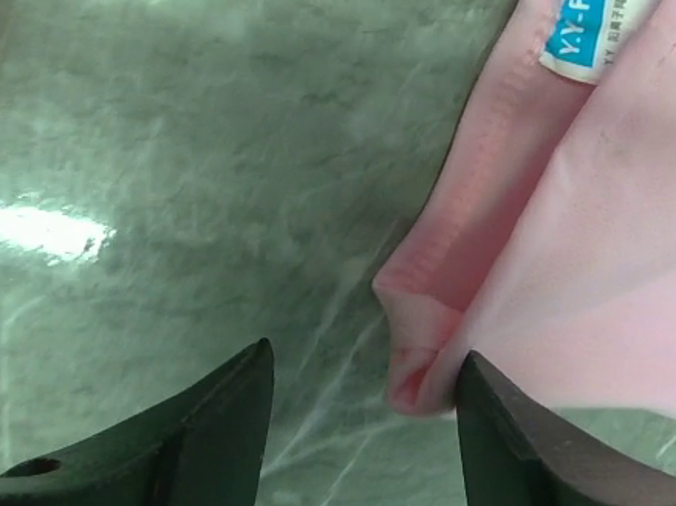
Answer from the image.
### Would swinging the camera left bring the label near (604, 6) closer to the middle of the image?
no

### Left or right: which direction should I push the pink cloth near (656, 239) to widen its gap from the photo's centre line?
right

### Should the gripper head right in the camera's view if it wants to get sideways closer to the label near (604, 6)?
yes

